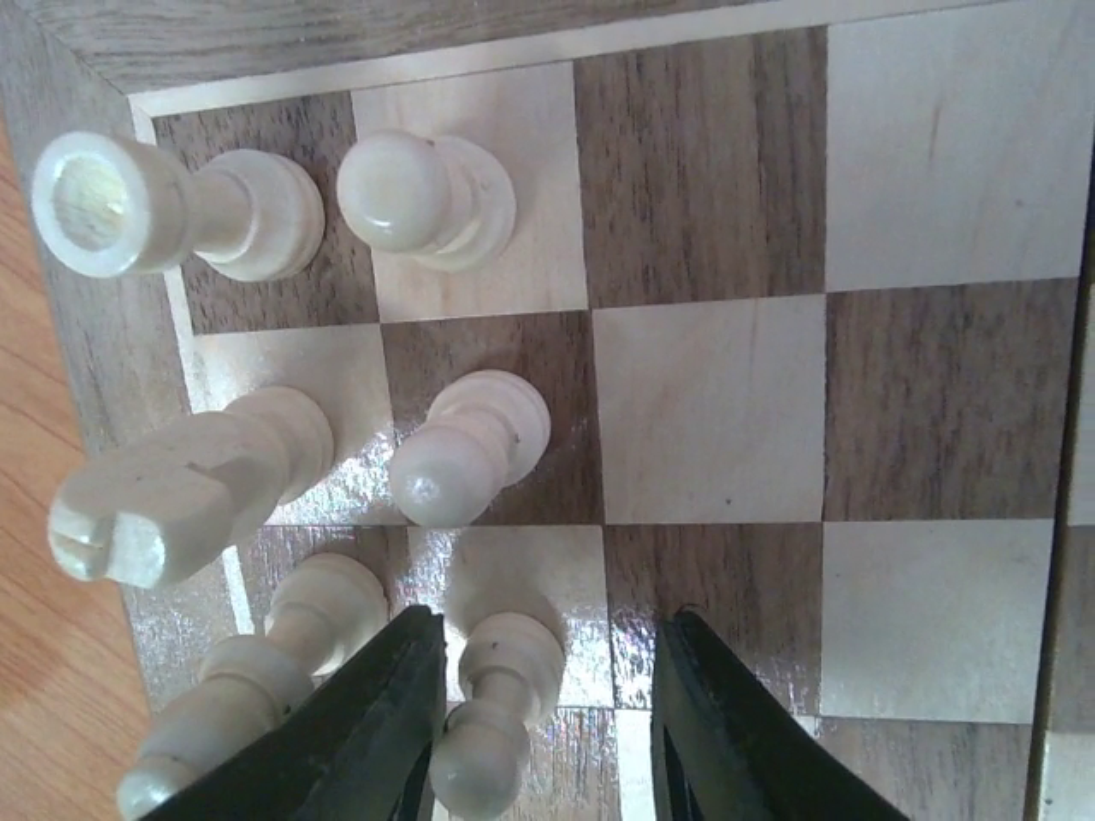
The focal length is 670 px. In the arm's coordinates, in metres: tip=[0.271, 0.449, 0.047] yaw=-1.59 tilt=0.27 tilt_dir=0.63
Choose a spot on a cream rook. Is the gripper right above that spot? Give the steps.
Cream rook: pixel (103, 206)
Going straight down, the gripper lands at: (555, 646)
Gap right in the picture ≈ -0.041 m
Gap up in the picture ≈ 0.059 m
Picture right, in the arm's axes = (cos(yaw), sin(yaw)) = (cos(-1.59), sin(-1.59)) = (-0.019, -1.000)
Picture up, in the arm's axes = (-sin(yaw), cos(yaw)) = (1.000, -0.019)
Move = gap right × picture right + gap up × picture up = -0.041 × (-0.019, -1.000) + 0.059 × (1.000, -0.019) = (0.060, 0.040) m
Goal = tip + move = (0.271, 0.449) + (0.060, 0.040) = (0.331, 0.489) m
Length of the move = √(0.060² + 0.040²) = 0.072 m
Lined up (within 0.02 m)? 0.072 ≥ 0.02, so no
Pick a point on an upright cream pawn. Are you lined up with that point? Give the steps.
Upright cream pawn: pixel (505, 676)
Going straight down, the gripper lands at: (555, 646)
Gap right in the picture ≈ -0.006 m
Gap up in the picture ≈ -0.002 m
Picture right, in the arm's axes = (cos(yaw), sin(yaw)) = (cos(-1.59), sin(-1.59)) = (-0.019, -1.000)
Picture up, in the arm's axes = (-sin(yaw), cos(yaw)) = (1.000, -0.019)
Move = gap right × picture right + gap up × picture up = -0.006 × (-0.019, -1.000) + (-0.002) × (1.000, -0.019) = (-0.002, 0.006) m
Goal = tip + move = (0.271, 0.449) + (-0.002, 0.006) = (0.269, 0.455) m
Length of the move = √((-0.002)² + 0.006²) = 0.006 m
Lined up (within 0.02 m)? 0.006 < 0.02, so yes
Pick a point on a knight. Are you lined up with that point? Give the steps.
Knight: pixel (173, 496)
Going straight down, the gripper lands at: (555, 646)
Gap right in the picture ≈ -0.036 m
Gap up in the picture ≈ 0.029 m
Picture right, in the arm's axes = (cos(yaw), sin(yaw)) = (cos(-1.59), sin(-1.59)) = (-0.019, -1.000)
Picture up, in the arm's axes = (-sin(yaw), cos(yaw)) = (1.000, -0.019)
Move = gap right × picture right + gap up × picture up = -0.036 × (-0.019, -1.000) + 0.029 × (1.000, -0.019) = (0.030, 0.035) m
Goal = tip + move = (0.271, 0.449) + (0.030, 0.035) = (0.301, 0.484) m
Length of the move = √(0.030² + 0.035²) = 0.046 m
Lined up (within 0.02 m)? 0.046 ≥ 0.02, so no
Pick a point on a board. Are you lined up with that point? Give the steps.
Board: pixel (719, 413)
Going straight down, the gripper lands at: (555, 646)
Gap right in the picture ≈ 0.021 m
Gap up in the picture ≈ 0.033 m
Picture right, in the arm's axes = (cos(yaw), sin(yaw)) = (cos(-1.59), sin(-1.59)) = (-0.019, -1.000)
Picture up, in the arm's axes = (-sin(yaw), cos(yaw)) = (1.000, -0.019)
Move = gap right × picture right + gap up × picture up = 0.021 × (-0.019, -1.000) + 0.033 × (1.000, -0.019) = (0.033, -0.022) m
Goal = tip + move = (0.271, 0.449) + (0.033, -0.022) = (0.304, 0.427) m
Length of the move = √(0.033² + (-0.022)²) = 0.040 m
Lined up (within 0.02 m)? 0.040 ≥ 0.02, so no
